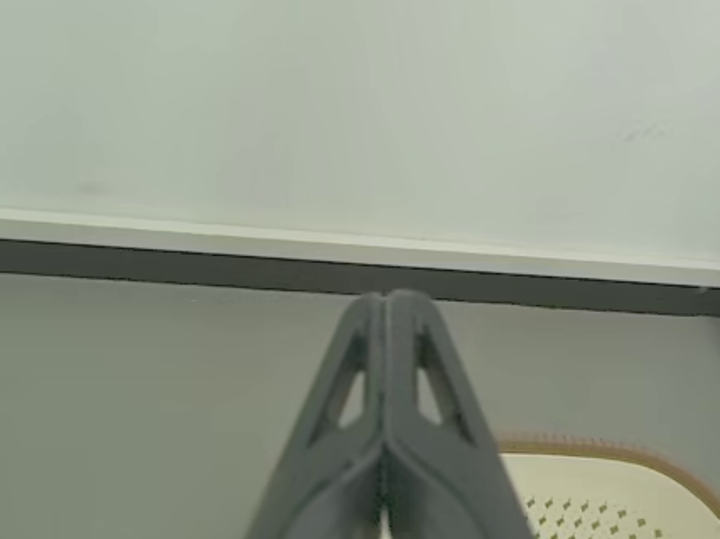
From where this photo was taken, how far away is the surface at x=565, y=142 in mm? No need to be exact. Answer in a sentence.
It's about 737 mm away.
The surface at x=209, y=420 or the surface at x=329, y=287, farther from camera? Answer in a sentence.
The surface at x=329, y=287 sits farther back.
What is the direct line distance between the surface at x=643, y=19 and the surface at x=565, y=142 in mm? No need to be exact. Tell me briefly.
About 121 mm, straight-line.
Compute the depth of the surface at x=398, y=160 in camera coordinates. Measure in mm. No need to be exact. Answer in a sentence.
I'd say 729 mm.
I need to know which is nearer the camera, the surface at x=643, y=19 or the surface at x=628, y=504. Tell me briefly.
The surface at x=628, y=504, by the look of it.
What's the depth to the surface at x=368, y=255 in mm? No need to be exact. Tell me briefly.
778 mm or so.
